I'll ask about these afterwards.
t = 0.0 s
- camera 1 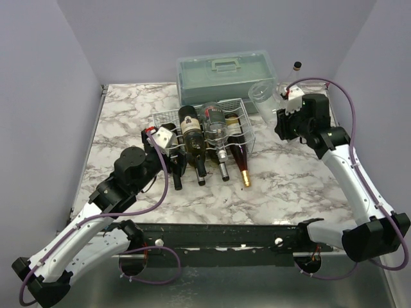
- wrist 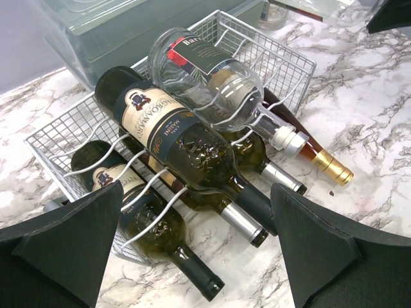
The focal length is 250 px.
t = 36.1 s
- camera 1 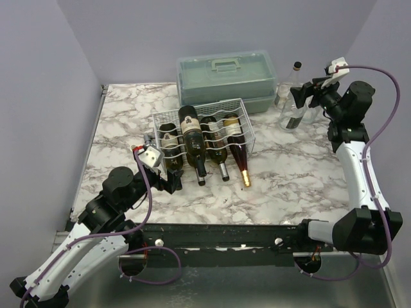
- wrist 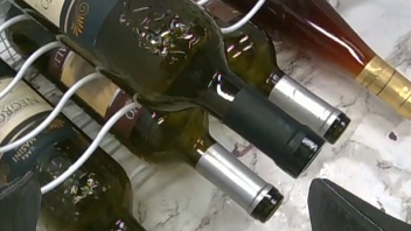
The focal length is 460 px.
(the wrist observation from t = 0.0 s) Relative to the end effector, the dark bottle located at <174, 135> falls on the left.
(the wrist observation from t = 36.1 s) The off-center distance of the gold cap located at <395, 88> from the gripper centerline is 18.7cm right.
